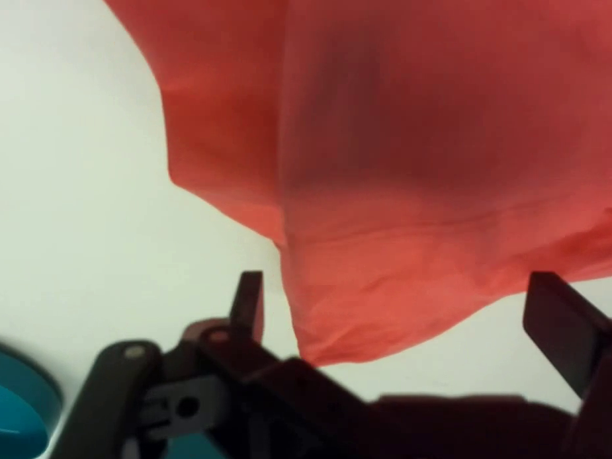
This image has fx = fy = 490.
From the camera's point of view, is the surface at (511,186) or the surface at (57,233) farther away?
[a] the surface at (511,186)
[b] the surface at (57,233)
b

How far is the shirt at (433,188) from where the picture was taken?
[a] 11.7 cm
[b] 18.1 cm
[c] 7.5 cm
b

Please tell me the depth of the surface at (601,114) as seen from the camera.
[a] 4.4 cm
[b] 11.1 cm
[c] 17.8 cm
[d] 7.0 cm
c

Which of the surface at (49,214) and the surface at (371,59) is at the greater distance from the camera?
[a] the surface at (371,59)
[b] the surface at (49,214)
b

Estimate how far from the lens the surface at (9,239) is.
[a] 59.9 cm
[b] 28.2 cm
b

Work out how far the surface at (424,393) is from the camera's viewpoint.
[a] 23.0 cm
[b] 34.6 cm
b

Let me check the distance from the surface at (9,239) to the surface at (424,393).
[a] 12.9 cm
[b] 42.9 cm
[c] 28.7 cm
[d] 19.3 cm
c

